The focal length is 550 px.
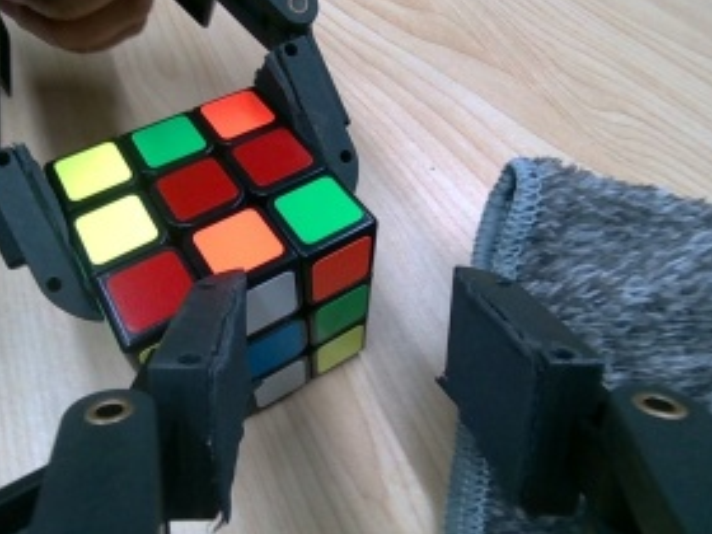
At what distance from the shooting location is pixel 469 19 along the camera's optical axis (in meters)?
0.271

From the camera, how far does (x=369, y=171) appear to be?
206 millimetres

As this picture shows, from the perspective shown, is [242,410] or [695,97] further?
[695,97]

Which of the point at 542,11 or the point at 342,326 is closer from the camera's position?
the point at 342,326

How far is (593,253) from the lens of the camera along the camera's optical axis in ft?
0.419

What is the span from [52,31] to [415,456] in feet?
0.529

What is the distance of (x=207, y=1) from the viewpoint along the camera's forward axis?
147mm

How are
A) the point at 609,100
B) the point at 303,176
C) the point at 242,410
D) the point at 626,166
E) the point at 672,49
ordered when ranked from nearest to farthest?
1. the point at 242,410
2. the point at 303,176
3. the point at 626,166
4. the point at 609,100
5. the point at 672,49

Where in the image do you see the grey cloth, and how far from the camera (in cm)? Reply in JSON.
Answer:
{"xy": [680, 298], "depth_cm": 12.6}

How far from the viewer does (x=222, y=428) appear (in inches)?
2.85

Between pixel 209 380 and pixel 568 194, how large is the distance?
93 millimetres

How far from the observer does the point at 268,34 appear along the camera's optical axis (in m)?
0.137

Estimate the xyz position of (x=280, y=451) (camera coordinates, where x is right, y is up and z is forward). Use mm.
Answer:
(-20, -48, 142)

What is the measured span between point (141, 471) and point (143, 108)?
0.198 metres

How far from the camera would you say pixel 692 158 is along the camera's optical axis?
21.9 cm

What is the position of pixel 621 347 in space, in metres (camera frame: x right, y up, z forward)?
(0.058, -0.018, 0.128)

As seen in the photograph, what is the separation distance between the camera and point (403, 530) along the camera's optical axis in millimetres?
134

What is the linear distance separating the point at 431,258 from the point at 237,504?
9.5cm

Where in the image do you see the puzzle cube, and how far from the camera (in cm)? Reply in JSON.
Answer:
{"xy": [222, 235], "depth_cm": 11.4}
